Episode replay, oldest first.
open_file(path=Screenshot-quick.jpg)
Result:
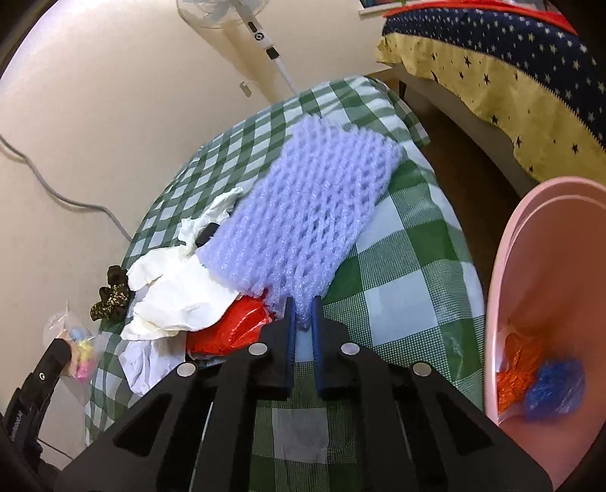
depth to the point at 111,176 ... 0.329 m.
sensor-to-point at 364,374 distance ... 0.065 m.
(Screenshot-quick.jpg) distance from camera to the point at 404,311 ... 0.097 m.
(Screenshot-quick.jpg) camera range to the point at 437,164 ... 0.592 m.
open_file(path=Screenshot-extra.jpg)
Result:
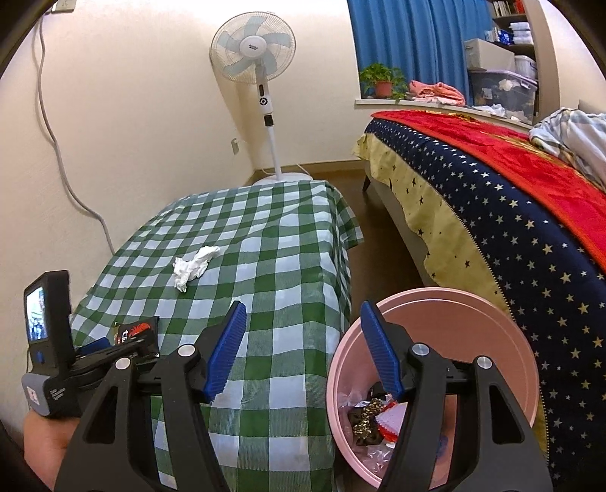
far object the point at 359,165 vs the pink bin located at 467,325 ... The point at 359,165.
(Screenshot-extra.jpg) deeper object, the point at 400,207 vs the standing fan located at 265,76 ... The standing fan located at 265,76.
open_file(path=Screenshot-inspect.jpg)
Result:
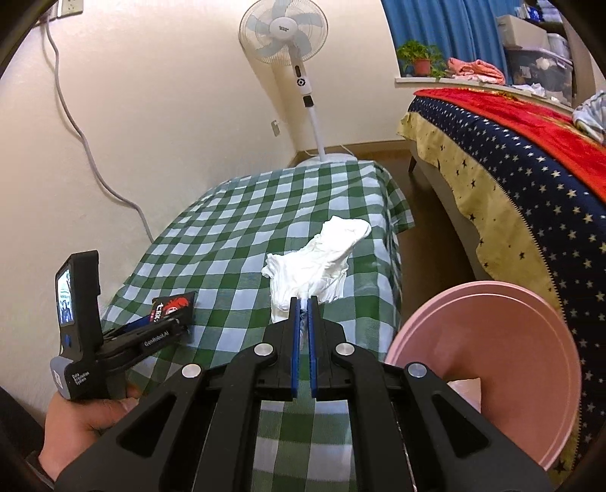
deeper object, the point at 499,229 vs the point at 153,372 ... The point at 499,229.
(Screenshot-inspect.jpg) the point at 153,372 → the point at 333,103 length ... 1.495 m.
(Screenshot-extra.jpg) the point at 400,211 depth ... 0.646 m.
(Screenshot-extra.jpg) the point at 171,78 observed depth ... 0.559 m.
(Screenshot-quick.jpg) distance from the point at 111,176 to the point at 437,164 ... 0.841 m.
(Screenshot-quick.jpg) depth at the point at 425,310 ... 0.091 m.
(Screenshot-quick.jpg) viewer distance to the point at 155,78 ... 0.438 m.
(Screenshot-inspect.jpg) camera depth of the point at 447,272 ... 0.616 m.
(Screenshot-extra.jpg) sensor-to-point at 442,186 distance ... 0.362 m.
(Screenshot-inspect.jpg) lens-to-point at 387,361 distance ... 0.175 m.
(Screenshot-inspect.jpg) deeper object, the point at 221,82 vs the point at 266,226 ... The point at 221,82.
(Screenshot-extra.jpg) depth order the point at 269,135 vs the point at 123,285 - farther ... The point at 269,135.
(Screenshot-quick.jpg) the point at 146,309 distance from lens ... 0.109 m.
